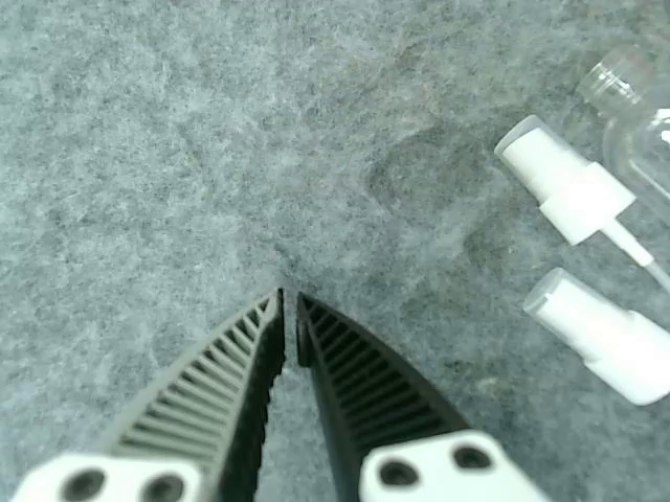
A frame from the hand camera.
### Between the point at (21, 454) and the point at (650, 398), how far is it? (Unit: inches) Leave out the unit.
7.0

### Estimate how far the point at (317, 26) lies from the point at (176, 209) in the physical scene. (Unit: inches) Leave out the unit.
3.1

### Work out which of the point at (317, 26) and the point at (372, 439) is closer to the camera.
point at (372, 439)

